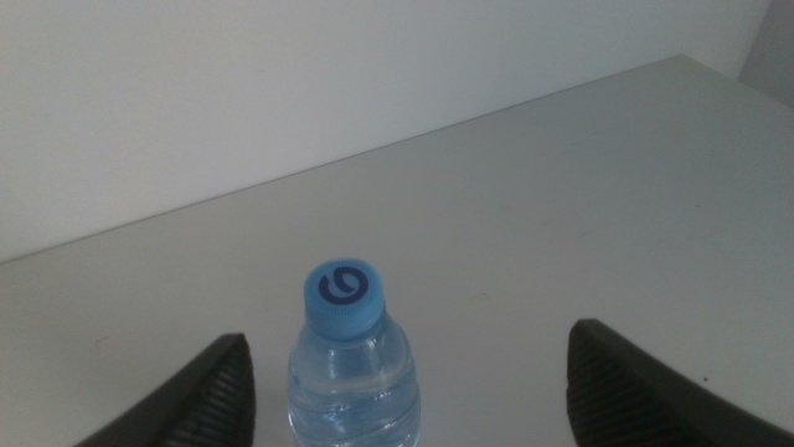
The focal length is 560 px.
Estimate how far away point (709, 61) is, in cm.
74.7
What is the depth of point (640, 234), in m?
0.472
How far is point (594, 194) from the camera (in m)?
0.508
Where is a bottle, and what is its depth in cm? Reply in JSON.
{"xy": [354, 389], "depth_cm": 24.0}
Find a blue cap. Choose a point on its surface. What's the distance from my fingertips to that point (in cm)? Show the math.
Where the fingertips would meet: at (420, 362), depth ≈ 11.9 cm
Blue cap: at (343, 289), depth ≈ 21.9 cm
Ahead = object depth - fingertip depth = 21.9 - 11.9 = 10.0 cm
Right of the fingertips ≈ -2.7 cm
Down from the fingertips ≈ -0.4 cm
Straight-line distance = √(ahead² + right² + down²) = √(10.0² + (-2.7)² + (-0.4)²) = 10.4 cm
